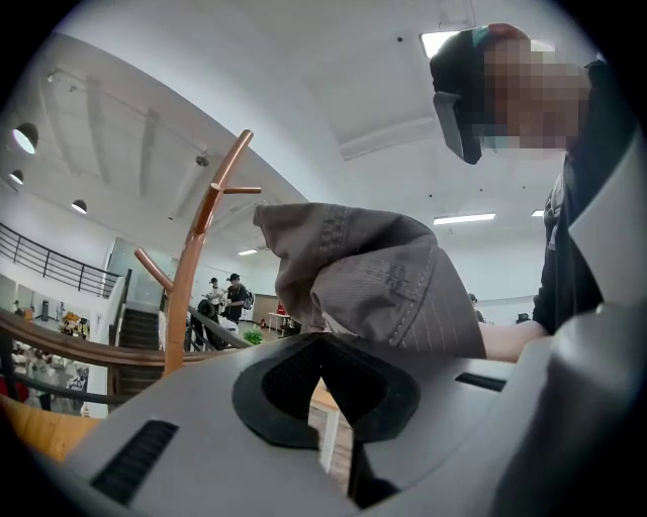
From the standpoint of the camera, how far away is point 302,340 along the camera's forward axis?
91 millimetres

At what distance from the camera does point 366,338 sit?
3.44 inches

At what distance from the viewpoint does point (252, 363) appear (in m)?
0.062

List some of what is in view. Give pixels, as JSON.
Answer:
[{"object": "wooden coat rack", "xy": [187, 294]}]

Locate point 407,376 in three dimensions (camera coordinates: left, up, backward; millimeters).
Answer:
(-35, -50, -50)

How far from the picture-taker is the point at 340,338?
0.094 m

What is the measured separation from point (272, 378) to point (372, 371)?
0.046 m

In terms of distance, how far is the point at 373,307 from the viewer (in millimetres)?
81

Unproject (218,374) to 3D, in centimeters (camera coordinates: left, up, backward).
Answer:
(4.7, -5.2, -5.0)

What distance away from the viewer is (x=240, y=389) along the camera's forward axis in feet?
0.140

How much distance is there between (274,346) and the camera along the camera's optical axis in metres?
0.082

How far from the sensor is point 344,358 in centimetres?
7.7
